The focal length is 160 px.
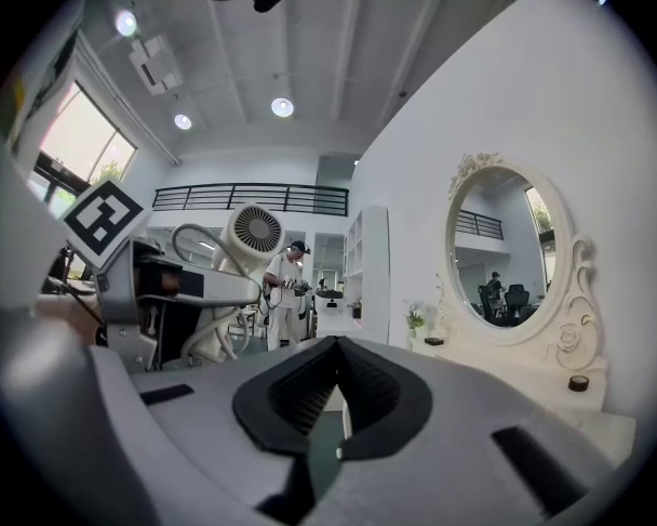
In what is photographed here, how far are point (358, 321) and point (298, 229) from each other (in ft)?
9.047

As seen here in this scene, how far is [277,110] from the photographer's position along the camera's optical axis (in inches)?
119.91

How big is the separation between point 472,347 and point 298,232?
372.3 cm

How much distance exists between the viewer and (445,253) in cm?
64.7

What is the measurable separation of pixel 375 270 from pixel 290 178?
13.119ft

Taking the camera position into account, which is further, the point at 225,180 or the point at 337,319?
the point at 225,180

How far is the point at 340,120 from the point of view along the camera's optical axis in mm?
3606

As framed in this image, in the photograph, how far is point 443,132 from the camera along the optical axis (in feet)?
1.963

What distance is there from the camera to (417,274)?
3.007 ft

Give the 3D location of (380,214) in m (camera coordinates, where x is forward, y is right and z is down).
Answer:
(1.494, 0.507, -0.467)

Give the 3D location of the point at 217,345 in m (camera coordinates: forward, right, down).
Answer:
(0.142, -0.115, 0.086)

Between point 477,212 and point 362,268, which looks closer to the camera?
point 477,212

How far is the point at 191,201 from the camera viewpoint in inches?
150.97

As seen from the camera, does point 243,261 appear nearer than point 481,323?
Yes

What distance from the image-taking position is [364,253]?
1423 millimetres

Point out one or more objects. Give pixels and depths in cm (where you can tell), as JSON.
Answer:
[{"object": "hair dryer", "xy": [255, 233], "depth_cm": 16.9}, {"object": "table", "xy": [542, 385]}]

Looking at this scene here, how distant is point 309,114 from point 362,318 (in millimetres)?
5024

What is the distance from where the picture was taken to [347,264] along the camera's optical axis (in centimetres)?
206.4
